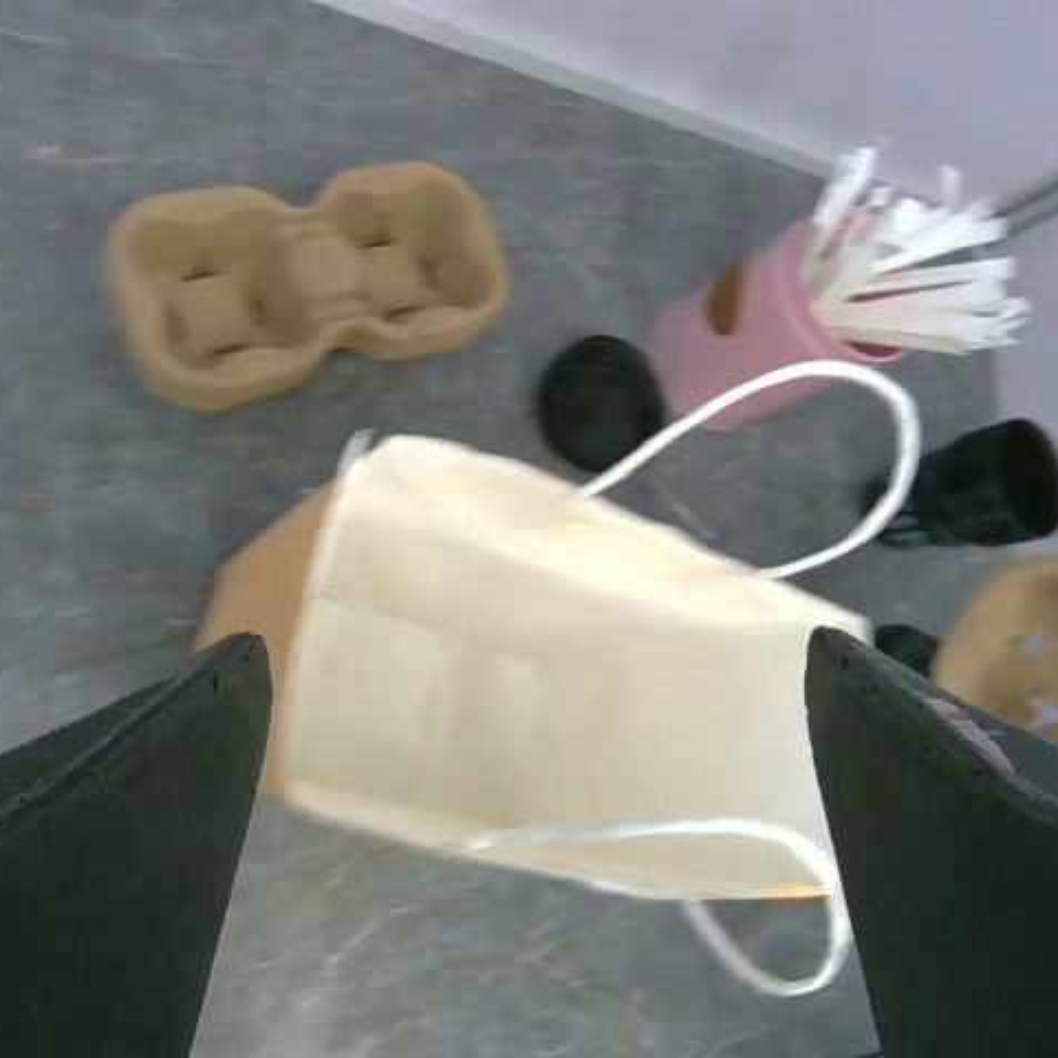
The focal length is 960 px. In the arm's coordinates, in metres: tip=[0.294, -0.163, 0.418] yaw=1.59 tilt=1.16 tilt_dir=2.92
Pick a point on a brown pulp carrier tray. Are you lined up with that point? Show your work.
Brown pulp carrier tray: at (261, 281)
Spot straight below the gripper: (176, 719)
Gap right in the picture: about 0.022 m
Gap up in the picture: about 0.237 m
Picture right, in the arm's axes = (cos(yaw), sin(yaw)) = (cos(1.59), sin(1.59)) = (-0.019, 1.000)
Picture up, in the arm's axes = (-sin(yaw), cos(yaw)) = (-1.000, -0.019)
Move = gap right * picture right + gap up * picture up = 0.022 * (-0.019, 1.000) + 0.237 * (-1.000, -0.019) = (-0.237, 0.017) m
Target = tip + move = (0.294, -0.163) + (-0.237, 0.017) = (0.057, -0.146) m
Distance to move = sqrt((-0.237)^2 + 0.017^2) = 0.238 m
Lined up (within 0.02 m)? 0.238 >= 0.02, so no
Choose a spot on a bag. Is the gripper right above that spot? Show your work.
Bag: at (541, 660)
Spot straight below the gripper: (176, 719)
Gap right in the picture: about 0.194 m
Gap up in the picture: about 0.034 m
Picture right, in the arm's axes = (cos(yaw), sin(yaw)) = (cos(1.59), sin(1.59)) = (-0.019, 1.000)
Picture up, in the arm's axes = (-sin(yaw), cos(yaw)) = (-1.000, -0.019)
Move = gap right * picture right + gap up * picture up = 0.194 * (-0.019, 1.000) + 0.034 * (-1.000, -0.019) = (-0.038, 0.193) m
Target = tip + move = (0.294, -0.163) + (-0.038, 0.193) = (0.256, 0.030) m
Distance to move = sqrt((-0.038)^2 + 0.193^2) = 0.197 m
Lined up (within 0.02 m)? 0.197 >= 0.02, so no
